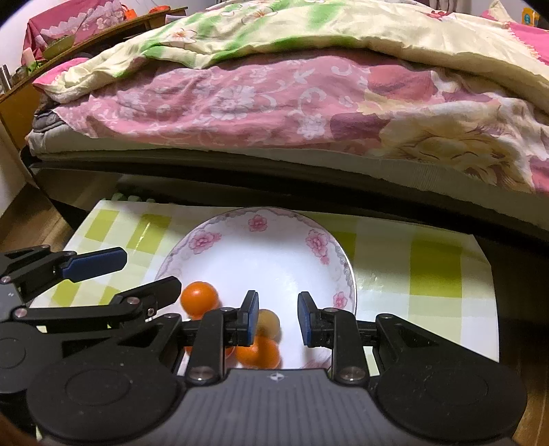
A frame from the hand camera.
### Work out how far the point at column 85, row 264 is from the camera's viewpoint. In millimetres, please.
about 144 mm

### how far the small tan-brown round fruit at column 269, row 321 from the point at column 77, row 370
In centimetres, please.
about 16 cm

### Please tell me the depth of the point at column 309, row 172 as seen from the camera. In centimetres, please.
about 25 cm

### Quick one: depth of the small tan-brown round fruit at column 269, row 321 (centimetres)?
about 20 cm

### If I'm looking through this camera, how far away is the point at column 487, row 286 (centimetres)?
about 19 cm

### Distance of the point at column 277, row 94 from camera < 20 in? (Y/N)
Y

